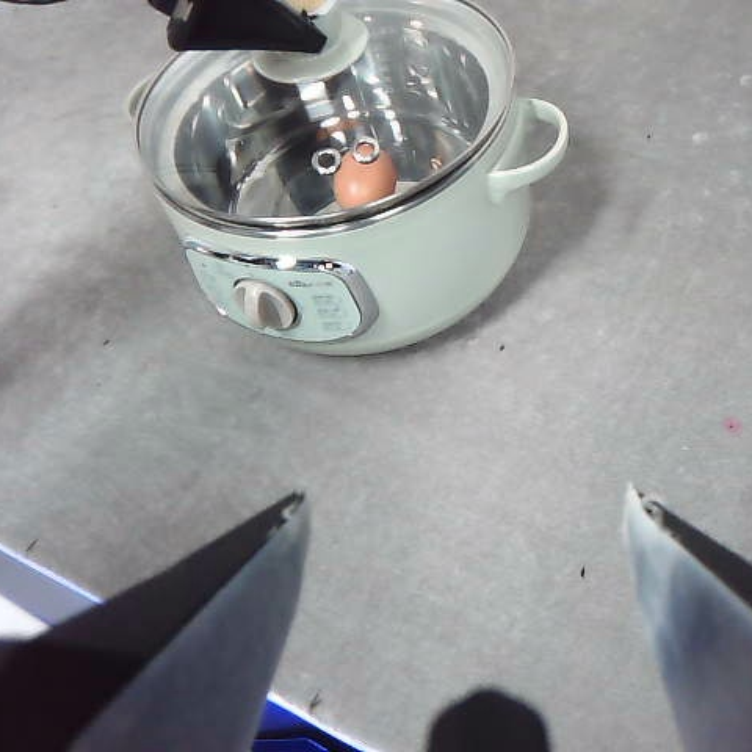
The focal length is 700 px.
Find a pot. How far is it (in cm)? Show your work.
Pixel: (343, 184)
Edges: (180, 237), (558, 108)
Size in pixels = √((558 - 180)² + (237 - 108)²) = 399 px
Actual size ≈ 24.2 cm
Depth = focal length × actual size / size in pixels = 700 × 24.2 / 399 = 42.5 cm
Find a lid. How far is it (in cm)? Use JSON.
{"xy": [256, 137], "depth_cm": 50.3}
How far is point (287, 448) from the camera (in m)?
0.464
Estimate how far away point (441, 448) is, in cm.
45.2
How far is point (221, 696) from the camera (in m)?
0.094
